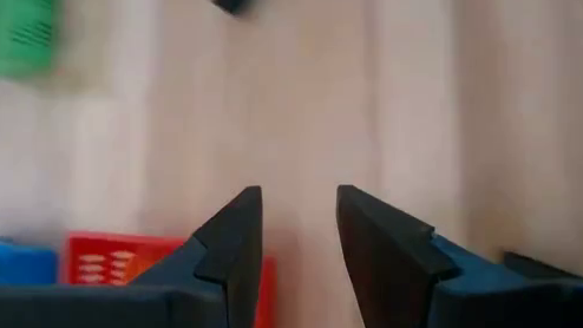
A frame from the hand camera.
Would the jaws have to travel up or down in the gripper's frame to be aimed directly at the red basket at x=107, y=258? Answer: The gripper should go down.
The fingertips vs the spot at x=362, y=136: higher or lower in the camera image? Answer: The fingertips are lower in the camera image.
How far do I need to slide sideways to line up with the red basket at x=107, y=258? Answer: Looks like 4.8 in left.
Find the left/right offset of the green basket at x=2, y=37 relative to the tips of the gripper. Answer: Roughly 10.2 in left.
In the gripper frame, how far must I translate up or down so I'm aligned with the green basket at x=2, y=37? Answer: The green basket at x=2, y=37 is 1.0 in up.
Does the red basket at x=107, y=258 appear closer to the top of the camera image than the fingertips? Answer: No.
